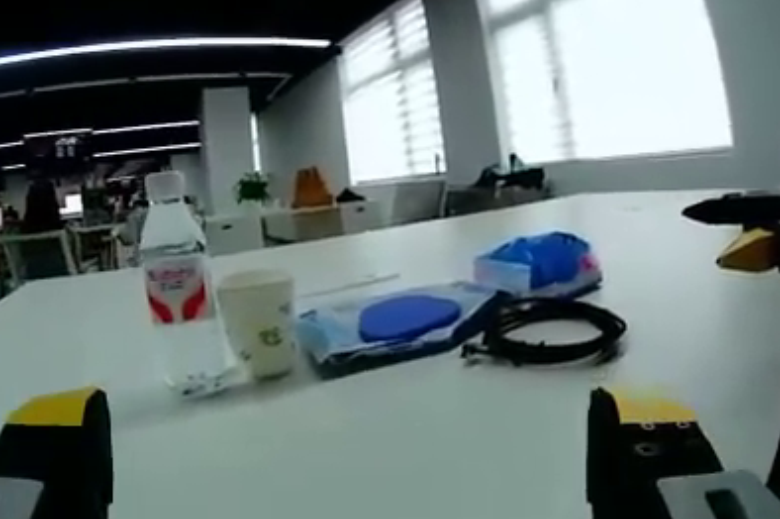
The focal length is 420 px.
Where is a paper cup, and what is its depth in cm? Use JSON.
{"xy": [260, 319], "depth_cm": 32.0}
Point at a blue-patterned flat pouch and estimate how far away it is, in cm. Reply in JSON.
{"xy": [398, 323], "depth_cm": 39.2}
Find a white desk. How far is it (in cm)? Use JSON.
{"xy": [387, 490], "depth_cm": 17.6}
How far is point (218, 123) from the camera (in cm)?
569.3
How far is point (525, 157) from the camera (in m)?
3.16
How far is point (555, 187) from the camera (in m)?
2.88
